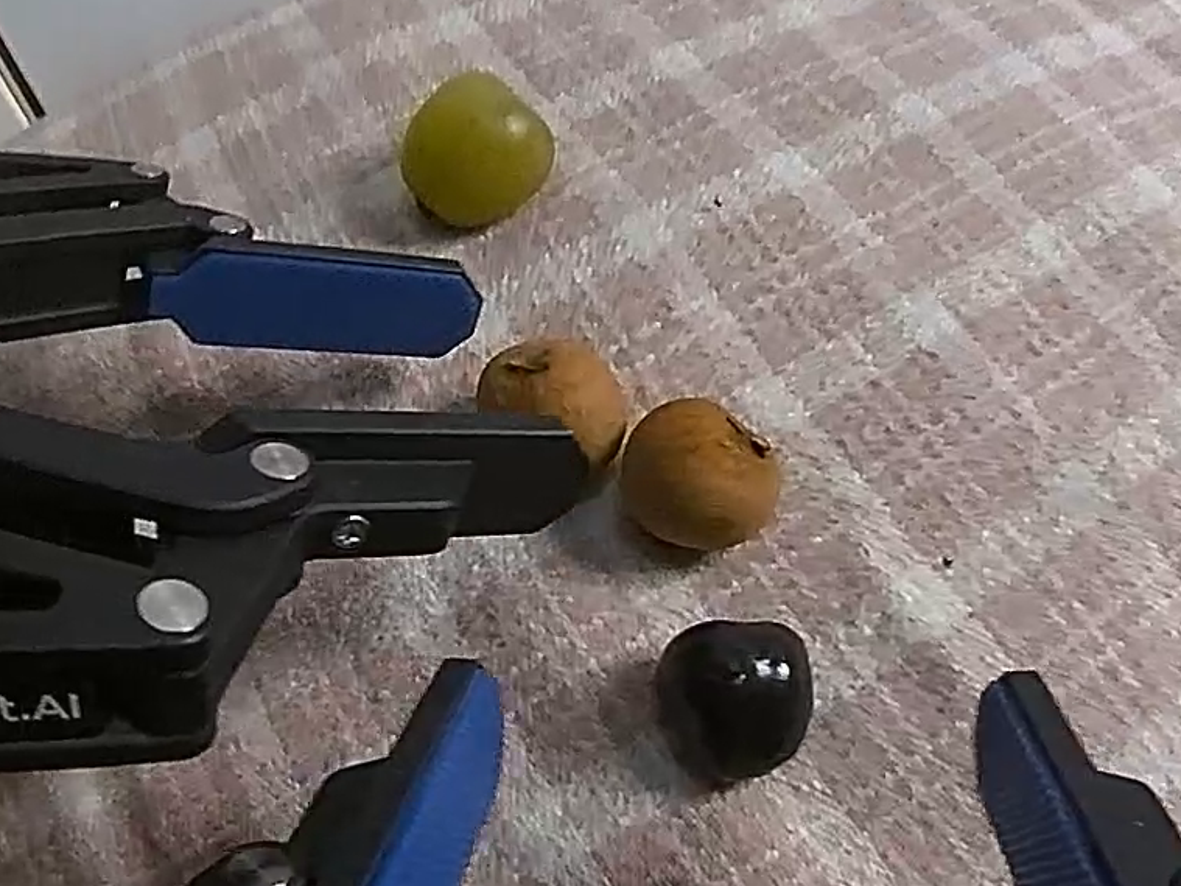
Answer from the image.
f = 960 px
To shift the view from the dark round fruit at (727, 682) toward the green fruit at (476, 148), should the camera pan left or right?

left

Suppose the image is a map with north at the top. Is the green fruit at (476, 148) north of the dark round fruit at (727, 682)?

yes

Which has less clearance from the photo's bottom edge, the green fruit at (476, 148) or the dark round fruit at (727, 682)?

the dark round fruit

